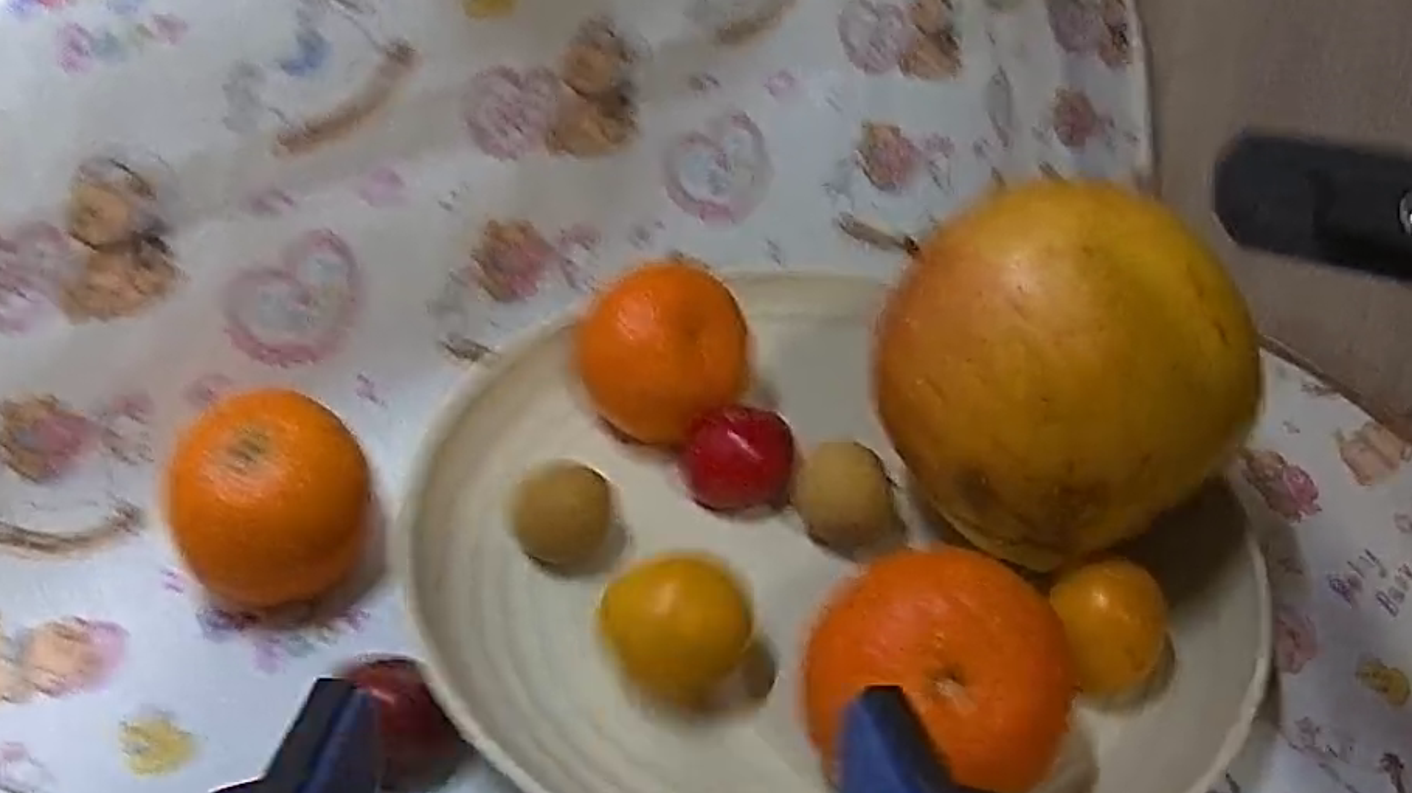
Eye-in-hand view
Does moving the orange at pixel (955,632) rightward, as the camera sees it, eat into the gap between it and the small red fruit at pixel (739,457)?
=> No
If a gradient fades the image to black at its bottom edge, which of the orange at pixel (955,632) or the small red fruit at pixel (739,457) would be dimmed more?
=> The orange
